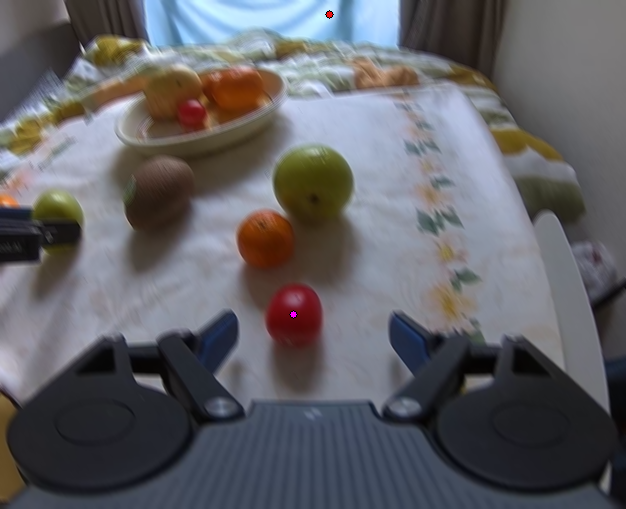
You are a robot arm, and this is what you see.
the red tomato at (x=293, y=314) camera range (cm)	12.9
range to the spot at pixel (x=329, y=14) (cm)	114.3
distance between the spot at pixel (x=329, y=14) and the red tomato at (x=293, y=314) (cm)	153.2
